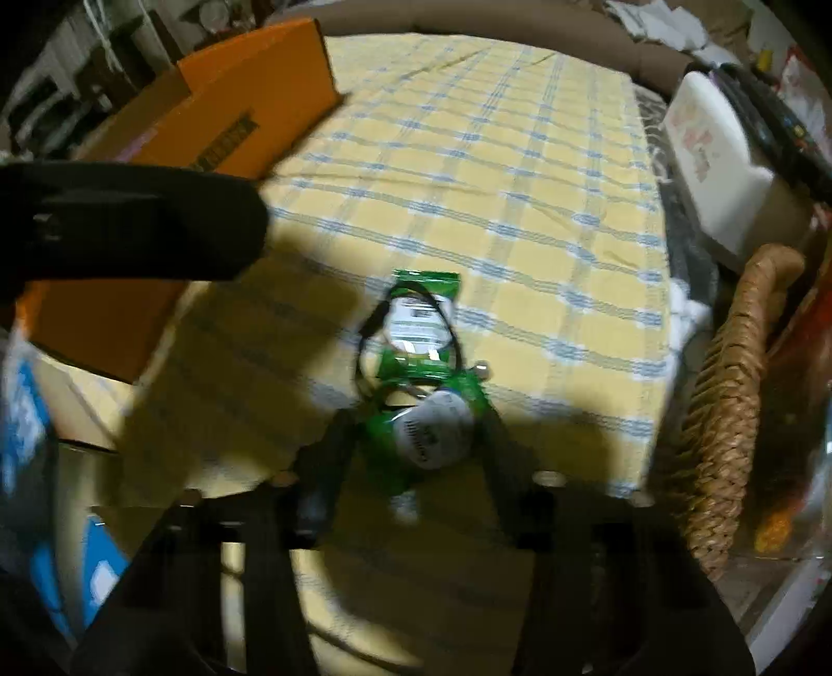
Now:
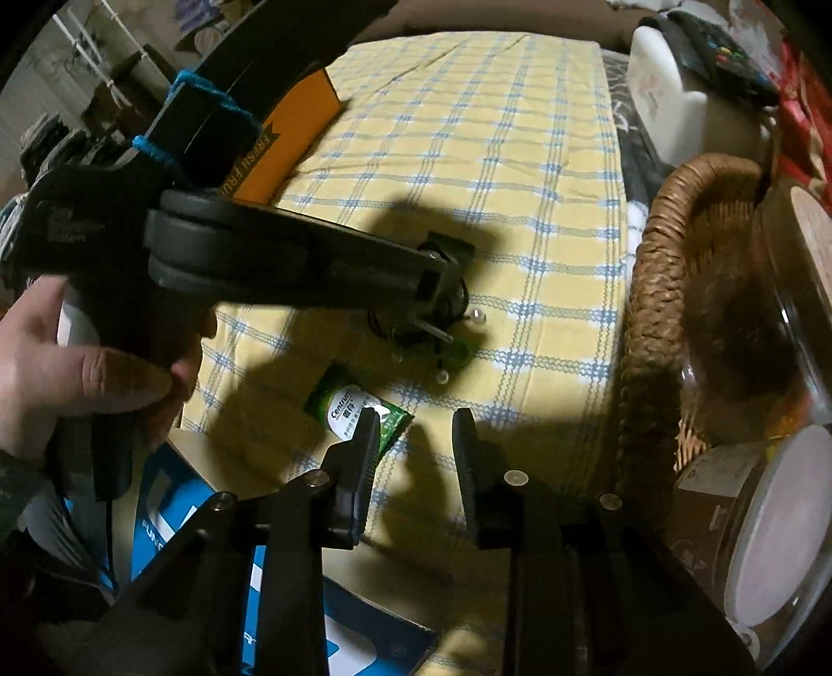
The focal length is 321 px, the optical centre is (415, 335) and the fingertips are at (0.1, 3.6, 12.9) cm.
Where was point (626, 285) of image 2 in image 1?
[665, 392]
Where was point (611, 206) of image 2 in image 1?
[652, 281]
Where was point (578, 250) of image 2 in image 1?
[614, 336]
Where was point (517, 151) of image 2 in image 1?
[546, 190]
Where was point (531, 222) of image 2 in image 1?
[563, 292]
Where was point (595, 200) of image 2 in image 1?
[634, 271]
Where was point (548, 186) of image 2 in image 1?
[583, 244]
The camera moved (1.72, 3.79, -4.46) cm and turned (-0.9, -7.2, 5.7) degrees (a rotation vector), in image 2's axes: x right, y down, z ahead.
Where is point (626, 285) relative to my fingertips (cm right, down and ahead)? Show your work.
Match in image 1: (665, 392)
Lens distortion: too large to triangulate
Depth: about 14.4 cm
Right of the camera: about 11.3 cm
Down from the camera: about -2.7 cm
Offset = (right, down, depth) - fingertips = (11.3, -2.7, 14.4) - (0.1, 3.6, 12.9) = (11.2, -6.3, 1.5) cm
Between the fingers? no
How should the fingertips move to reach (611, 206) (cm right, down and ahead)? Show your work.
Match in image 1: (652, 281)
Lens distortion: too large to triangulate
Depth: about 16.8 cm
Right of the camera: about 12.7 cm
Down from the camera: about -8.4 cm
Offset = (right, down, depth) - fingertips = (12.7, -8.4, 16.8) - (0.1, 3.6, 12.9) = (12.6, -12.0, 3.9) cm
Between the fingers? no
